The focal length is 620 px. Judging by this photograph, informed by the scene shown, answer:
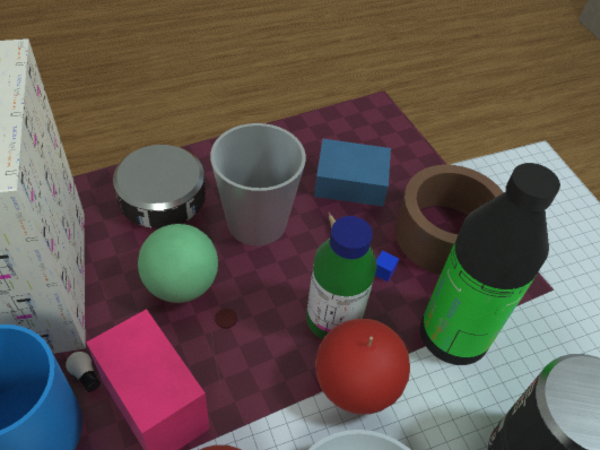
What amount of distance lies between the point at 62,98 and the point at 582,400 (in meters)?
1.78

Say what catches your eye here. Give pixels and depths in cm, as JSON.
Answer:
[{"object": "block", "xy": [353, 172], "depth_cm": 61.5}, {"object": "bottle", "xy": [341, 276], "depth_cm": 46.0}, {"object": "cup", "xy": [258, 167], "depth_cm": 59.1}]

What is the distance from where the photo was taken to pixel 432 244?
0.56 m

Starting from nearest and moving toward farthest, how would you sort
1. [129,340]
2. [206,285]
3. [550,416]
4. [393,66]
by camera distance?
[550,416] < [129,340] < [206,285] < [393,66]

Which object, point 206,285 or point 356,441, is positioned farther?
point 206,285

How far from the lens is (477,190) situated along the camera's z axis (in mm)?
601

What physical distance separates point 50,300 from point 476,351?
33.1cm

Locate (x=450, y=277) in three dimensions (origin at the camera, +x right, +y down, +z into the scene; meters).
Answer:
(0.111, 0.039, 0.462)

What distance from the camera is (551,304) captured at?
56.9 cm

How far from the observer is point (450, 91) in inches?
79.11

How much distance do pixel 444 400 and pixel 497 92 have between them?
1704mm

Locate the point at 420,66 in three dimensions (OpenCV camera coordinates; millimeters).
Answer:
(401, -526, 2082)

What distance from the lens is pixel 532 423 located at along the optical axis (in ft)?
1.31

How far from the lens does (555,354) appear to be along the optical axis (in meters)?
0.54

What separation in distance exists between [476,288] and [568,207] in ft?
0.87

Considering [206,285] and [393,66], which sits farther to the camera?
[393,66]

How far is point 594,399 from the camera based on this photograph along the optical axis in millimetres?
392

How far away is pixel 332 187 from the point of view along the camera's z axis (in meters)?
0.62
